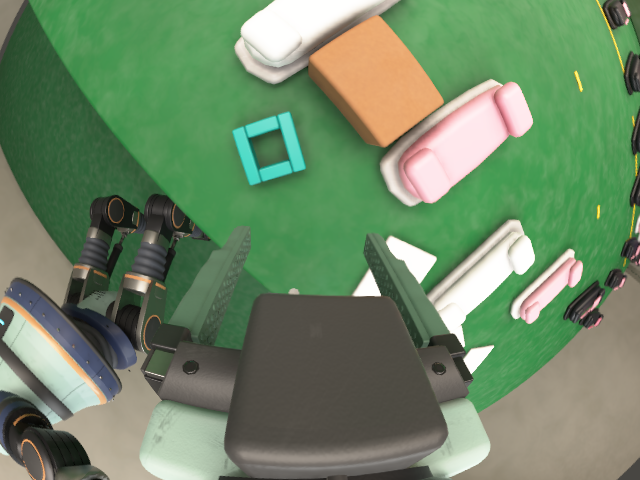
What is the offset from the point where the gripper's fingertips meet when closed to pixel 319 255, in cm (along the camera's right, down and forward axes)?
(0.7, 2.5, 21.7)

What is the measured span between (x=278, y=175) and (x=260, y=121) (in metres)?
0.076

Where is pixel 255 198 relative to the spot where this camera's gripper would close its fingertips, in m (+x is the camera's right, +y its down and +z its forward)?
(-0.086, -0.061, 0.170)

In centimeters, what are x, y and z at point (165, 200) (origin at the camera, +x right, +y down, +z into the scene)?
(-46.1, -11.8, 61.0)

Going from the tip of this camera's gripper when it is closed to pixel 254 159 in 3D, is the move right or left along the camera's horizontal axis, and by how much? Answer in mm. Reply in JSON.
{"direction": "left", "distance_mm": 78}

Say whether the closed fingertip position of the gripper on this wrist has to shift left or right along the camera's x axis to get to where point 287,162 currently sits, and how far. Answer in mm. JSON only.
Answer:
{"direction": "left", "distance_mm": 34}

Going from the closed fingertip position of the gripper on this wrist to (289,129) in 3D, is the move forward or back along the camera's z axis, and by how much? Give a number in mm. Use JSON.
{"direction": "forward", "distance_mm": 112}

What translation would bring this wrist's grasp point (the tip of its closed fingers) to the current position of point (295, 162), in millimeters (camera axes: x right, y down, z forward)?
(-23, -100, 131)

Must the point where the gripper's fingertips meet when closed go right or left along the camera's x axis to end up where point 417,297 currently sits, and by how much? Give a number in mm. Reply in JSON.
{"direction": "right", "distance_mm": 53}

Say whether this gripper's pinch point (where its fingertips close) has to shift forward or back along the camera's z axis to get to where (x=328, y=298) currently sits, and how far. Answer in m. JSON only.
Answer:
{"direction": "back", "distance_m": 0.119}

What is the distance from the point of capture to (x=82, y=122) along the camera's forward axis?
2.520ft

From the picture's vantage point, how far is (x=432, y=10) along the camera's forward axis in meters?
0.217

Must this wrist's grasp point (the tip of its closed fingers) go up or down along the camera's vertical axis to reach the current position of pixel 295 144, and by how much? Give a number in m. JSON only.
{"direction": "up", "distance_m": 0.121}

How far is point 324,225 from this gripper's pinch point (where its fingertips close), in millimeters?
197

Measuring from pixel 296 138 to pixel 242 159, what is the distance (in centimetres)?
7.6

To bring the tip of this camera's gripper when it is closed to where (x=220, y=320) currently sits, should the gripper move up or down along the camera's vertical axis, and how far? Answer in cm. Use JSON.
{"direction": "down", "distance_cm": 3.6}

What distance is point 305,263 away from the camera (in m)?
0.391

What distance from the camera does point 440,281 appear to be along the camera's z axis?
419mm

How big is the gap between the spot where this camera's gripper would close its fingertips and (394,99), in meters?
0.180

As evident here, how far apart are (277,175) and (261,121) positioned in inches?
2.94
